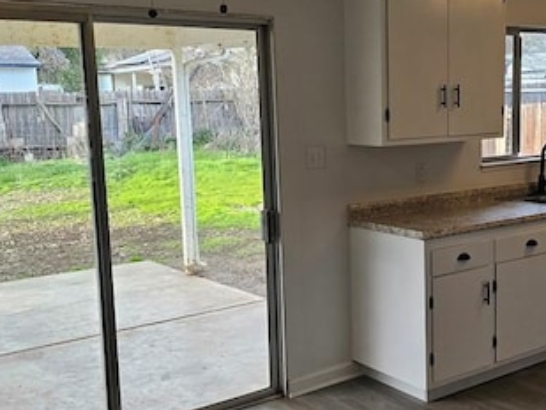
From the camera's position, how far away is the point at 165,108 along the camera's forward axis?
3.57m

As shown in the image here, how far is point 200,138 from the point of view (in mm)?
3718

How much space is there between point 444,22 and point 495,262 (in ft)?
4.33

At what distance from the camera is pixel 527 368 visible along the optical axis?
407cm

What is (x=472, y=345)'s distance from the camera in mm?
3747

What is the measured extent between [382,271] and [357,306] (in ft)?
1.04

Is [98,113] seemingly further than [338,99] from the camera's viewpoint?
No

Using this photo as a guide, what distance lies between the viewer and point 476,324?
12.3 ft

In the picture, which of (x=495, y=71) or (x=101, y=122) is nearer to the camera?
(x=101, y=122)

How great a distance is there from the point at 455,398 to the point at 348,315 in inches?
29.4

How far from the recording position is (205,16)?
3527mm

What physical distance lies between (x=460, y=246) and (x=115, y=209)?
1.67 metres

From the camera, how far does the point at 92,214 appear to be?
3.40m

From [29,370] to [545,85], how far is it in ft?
12.0

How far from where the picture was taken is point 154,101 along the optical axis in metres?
3.53

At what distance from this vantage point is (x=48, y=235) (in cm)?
337

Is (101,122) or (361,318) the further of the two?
(361,318)

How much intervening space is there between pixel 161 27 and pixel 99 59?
1.08 feet

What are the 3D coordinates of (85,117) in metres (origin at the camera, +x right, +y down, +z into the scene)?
(-0.80, -0.38, 3.32)

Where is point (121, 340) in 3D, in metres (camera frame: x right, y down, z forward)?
(-0.72, 0.65, 3.67)

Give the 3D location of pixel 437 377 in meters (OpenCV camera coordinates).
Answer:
(0.84, 0.88, 3.67)
